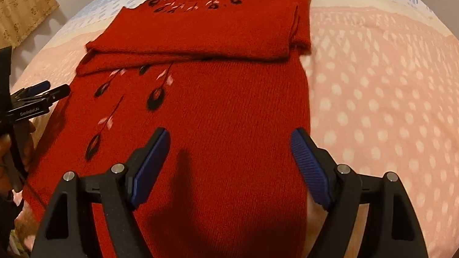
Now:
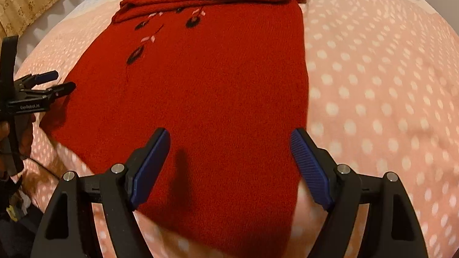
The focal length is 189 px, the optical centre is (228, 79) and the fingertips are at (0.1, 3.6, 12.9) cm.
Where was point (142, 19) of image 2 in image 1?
[104, 79]
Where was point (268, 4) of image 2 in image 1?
[259, 63]
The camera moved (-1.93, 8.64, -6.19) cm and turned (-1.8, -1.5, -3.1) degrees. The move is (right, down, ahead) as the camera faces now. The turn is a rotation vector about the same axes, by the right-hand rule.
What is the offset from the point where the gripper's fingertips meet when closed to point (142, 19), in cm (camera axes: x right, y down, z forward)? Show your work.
In image 1: (104, 79)
Lens distortion: too large to triangulate
Estimated depth ≈ 29.2 cm
Right of the camera ≈ -15.0 cm
Down from the camera ≈ -10.5 cm
Offset = (right, down, depth) - fingertips = (-15.0, -10.5, 29.2) - (0.1, 3.6, 12.9) = (-15.1, -14.1, 16.3) cm
Is that point where the fingertips would close? no
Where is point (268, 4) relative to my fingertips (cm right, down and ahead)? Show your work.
In image 1: (259, 63)
Lens distortion: too large to triangulate
Estimated depth ≈ 24.1 cm
Right of the camera ≈ 5.4 cm
Down from the camera ≈ -10.3 cm
Offset = (right, down, depth) - fingertips = (5.4, -10.3, 24.1) - (0.1, 3.6, 12.9) = (5.3, -13.9, 11.2) cm
Is that point where the fingertips would close? no
